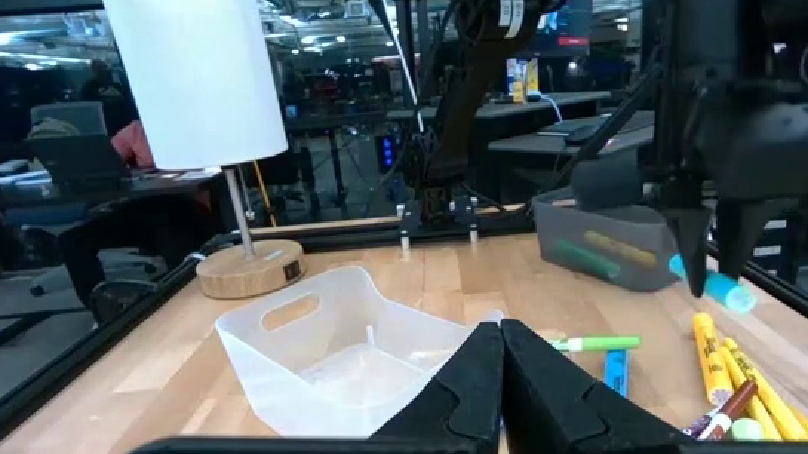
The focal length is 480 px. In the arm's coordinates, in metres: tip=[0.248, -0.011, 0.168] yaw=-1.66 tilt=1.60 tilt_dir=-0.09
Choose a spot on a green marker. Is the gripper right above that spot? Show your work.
Green marker: pixel (590, 343)
Going straight down, the gripper lands: below the image
Gap right in the image ≈ 0.095 m
Gap up in the image ≈ 0.274 m
Image right, in the arm's axes = (cos(yaw), sin(yaw)) = (cos(-1.66), sin(-1.66)) = (-0.089, -0.996)
Image up, in the arm's axes = (-sin(yaw), cos(yaw)) = (0.996, -0.089)
Move = gap right * image right + gap up * image up = 0.095 * (-0.089, -0.996) + 0.274 * (0.996, -0.089) = (0.264, -0.119) m
Goal = tip + move = (0.248, -0.011) + (0.264, -0.119) = (0.512, -0.130) m
Distance to move = sqrt(0.264^2 + (-0.119)^2) = 0.290 m
Lined up (within 0.02 m)? 0.290 >= 0.02, so no
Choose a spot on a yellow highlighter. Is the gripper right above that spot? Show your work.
Yellow highlighter: pixel (787, 425)
Going straight down, the gripper lands: below the image
Gap right in the image ≈ 0.202 m
Gap up in the image ≈ 0.172 m
Image right, in the arm's axes = (cos(yaw), sin(yaw)) = (cos(-1.66), sin(-1.66)) = (-0.089, -0.996)
Image up, in the arm's axes = (-sin(yaw), cos(yaw)) = (0.996, -0.089)
Move = gap right * image right + gap up * image up = 0.202 * (-0.089, -0.996) + 0.172 * (0.996, -0.089) = (0.153, -0.216) m
Goal = tip + move = (0.248, -0.011) + (0.153, -0.216) = (0.401, -0.227) m
Distance to move = sqrt(0.153^2 + (-0.216)^2) = 0.265 m
Lined up (within 0.02 m)? 0.265 >= 0.02, so no
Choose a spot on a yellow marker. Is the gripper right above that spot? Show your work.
Yellow marker: pixel (718, 387)
Going straight down, the gripper lands: below the image
Gap right in the image ≈ 0.176 m
Gap up in the image ≈ 0.216 m
Image right, in the arm's axes = (cos(yaw), sin(yaw)) = (cos(-1.66), sin(-1.66)) = (-0.089, -0.996)
Image up, in the arm's axes = (-sin(yaw), cos(yaw)) = (0.996, -0.089)
Move = gap right * image right + gap up * image up = 0.176 * (-0.089, -0.996) + 0.216 * (0.996, -0.089) = (0.199, -0.195) m
Goal = tip + move = (0.248, -0.011) + (0.199, -0.195) = (0.447, -0.206) m
Distance to move = sqrt(0.199^2 + (-0.195)^2) = 0.279 m
Lined up (within 0.02 m)? 0.279 >= 0.02, so no
